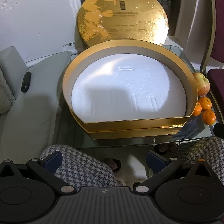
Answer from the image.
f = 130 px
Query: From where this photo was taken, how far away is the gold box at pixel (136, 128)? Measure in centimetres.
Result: 26.8 centimetres.
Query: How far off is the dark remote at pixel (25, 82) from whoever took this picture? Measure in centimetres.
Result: 39.2 centimetres.
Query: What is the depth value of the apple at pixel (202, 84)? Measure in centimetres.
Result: 31.2 centimetres.
